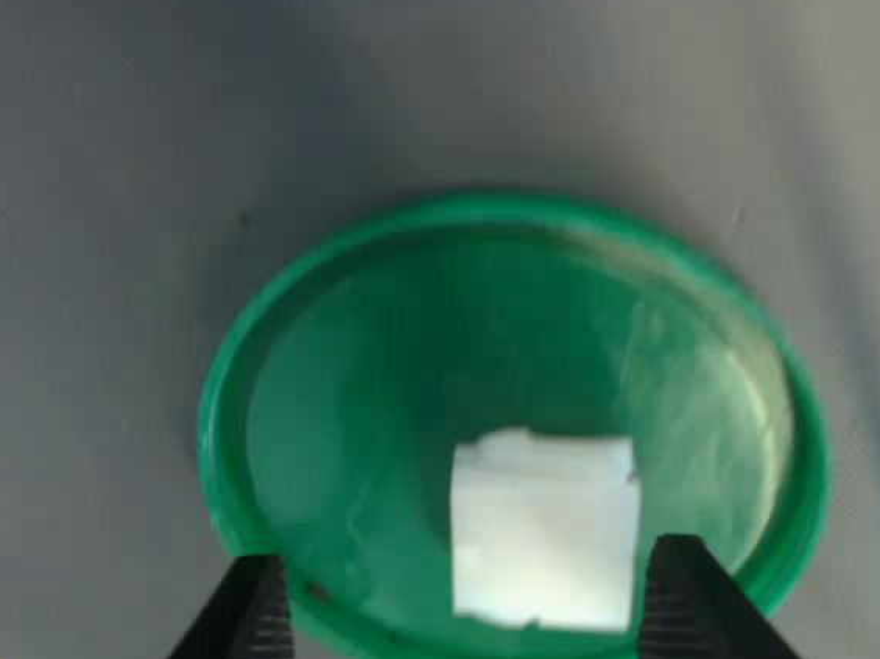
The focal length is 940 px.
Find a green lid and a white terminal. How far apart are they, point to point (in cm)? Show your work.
Green lid: at (310, 436), depth: about 14.4 cm
White terminal: at (545, 530), depth: about 14.3 cm
Difference across the image: about 3.8 cm
Depth difference = 14.4 - 14.3 = 0.1 cm
Straight-line distance = sqrt(difference across the image^2 + depth difference^2) = sqrt(3.8^2 + 0.1^2) = 3.8 cm
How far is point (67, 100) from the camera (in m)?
0.121
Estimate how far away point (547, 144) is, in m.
0.117
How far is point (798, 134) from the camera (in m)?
0.112
